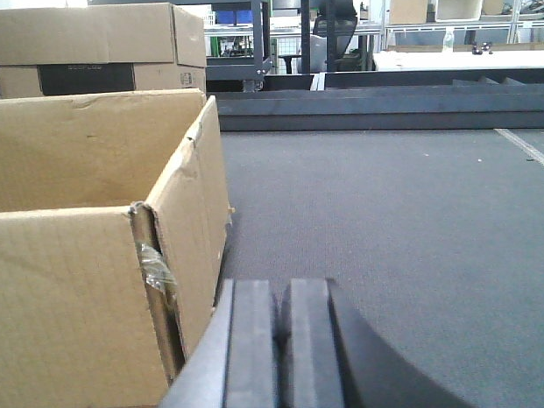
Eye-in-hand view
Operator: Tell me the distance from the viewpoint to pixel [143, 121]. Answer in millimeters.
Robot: 529 mm.
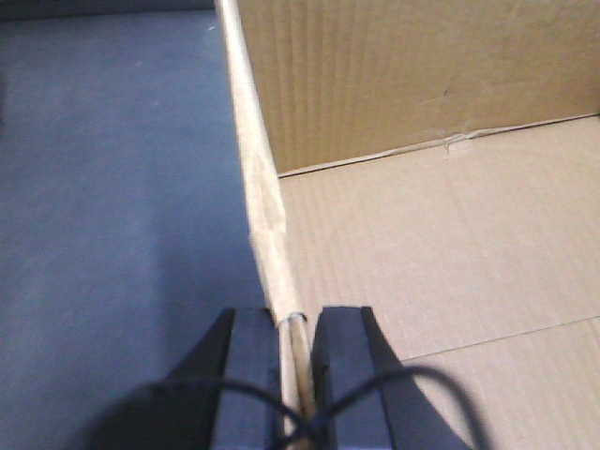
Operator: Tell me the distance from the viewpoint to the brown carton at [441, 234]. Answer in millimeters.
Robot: 323 mm.
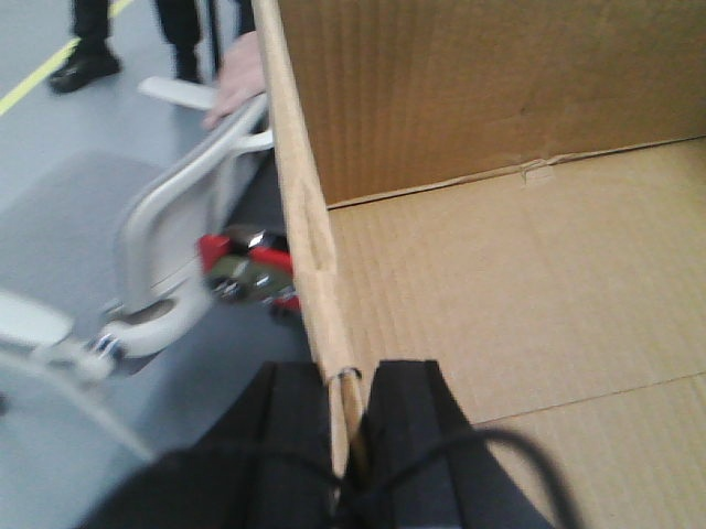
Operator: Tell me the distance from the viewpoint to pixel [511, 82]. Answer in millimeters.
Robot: 293 mm.
